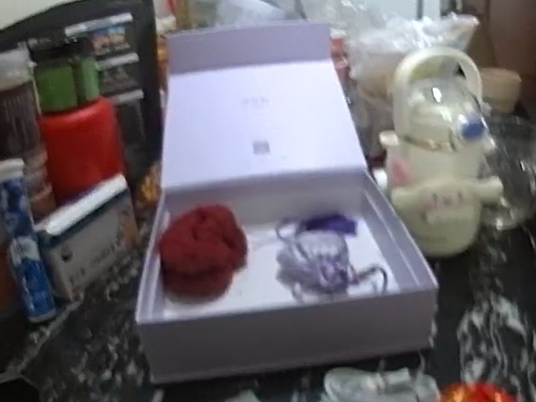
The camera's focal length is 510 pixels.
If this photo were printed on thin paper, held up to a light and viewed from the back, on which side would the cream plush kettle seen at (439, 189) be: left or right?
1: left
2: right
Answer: 1
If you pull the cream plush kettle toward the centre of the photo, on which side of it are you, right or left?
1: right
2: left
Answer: 2
